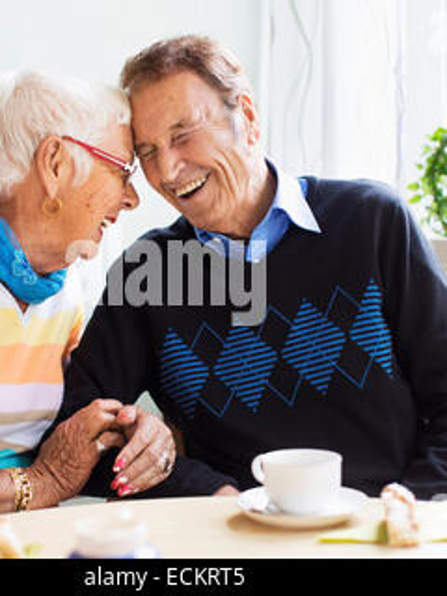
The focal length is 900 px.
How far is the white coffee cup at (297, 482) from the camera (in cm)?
99.5
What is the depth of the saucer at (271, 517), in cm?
100.3
